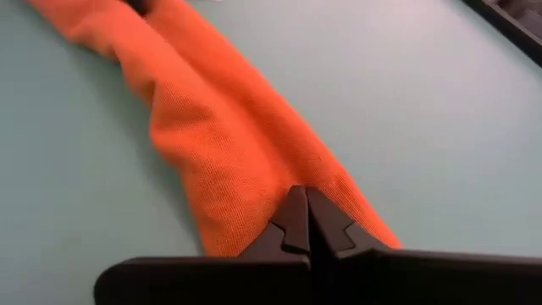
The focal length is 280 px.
What's the depth to the spot at pixel (258, 177)?
A. 1.1 in
B. 4.5 in
C. 2.8 in
D. 1.7 in
B. 4.5 in
What's the distance from my viewpoint to the spot at pixel (225, 228)?
A. 1.3 in
B. 1.9 in
C. 4.1 in
D. 2.8 in
C. 4.1 in
The spot at pixel (183, 125): more than 9.7 in from the lens or not?
A. No
B. Yes
A. No
For the log: distance between the spot at pixel (258, 177) and the spot at pixel (183, 125)?
A. 1.6 in
B. 3.2 in
A. 1.6 in
Tell which is farther away: the spot at pixel (152, 129) or the spot at pixel (289, 246).
A. the spot at pixel (152, 129)
B. the spot at pixel (289, 246)
A. the spot at pixel (152, 129)
What's the distance to the spot at pixel (260, 223) from the camera position?
A. 30.2 in
B. 4.2 in
C. 15.6 in
D. 8.1 in
B. 4.2 in
